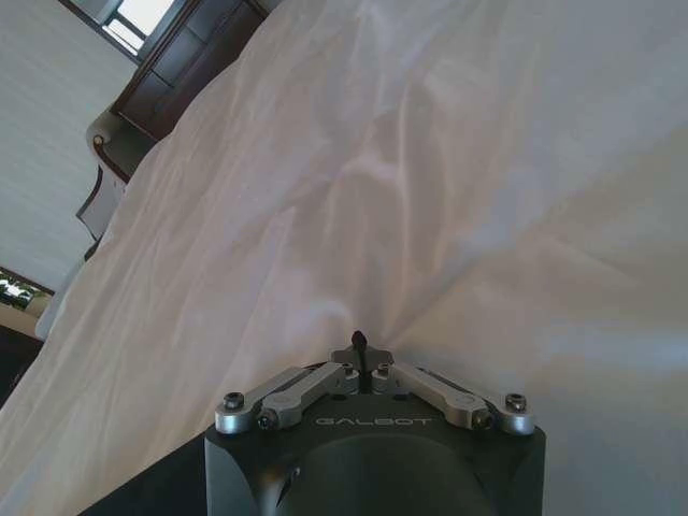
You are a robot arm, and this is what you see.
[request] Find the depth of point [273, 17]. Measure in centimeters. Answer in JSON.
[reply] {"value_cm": 114.1}
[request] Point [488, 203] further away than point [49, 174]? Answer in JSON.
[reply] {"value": false}
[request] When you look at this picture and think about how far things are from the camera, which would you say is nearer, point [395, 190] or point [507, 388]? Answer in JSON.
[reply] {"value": "point [507, 388]"}
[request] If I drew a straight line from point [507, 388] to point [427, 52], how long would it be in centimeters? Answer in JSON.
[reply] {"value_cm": 28.9}
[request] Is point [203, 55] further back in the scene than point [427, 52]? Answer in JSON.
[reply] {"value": true}
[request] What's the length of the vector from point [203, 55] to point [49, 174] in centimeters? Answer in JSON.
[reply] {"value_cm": 179.1}
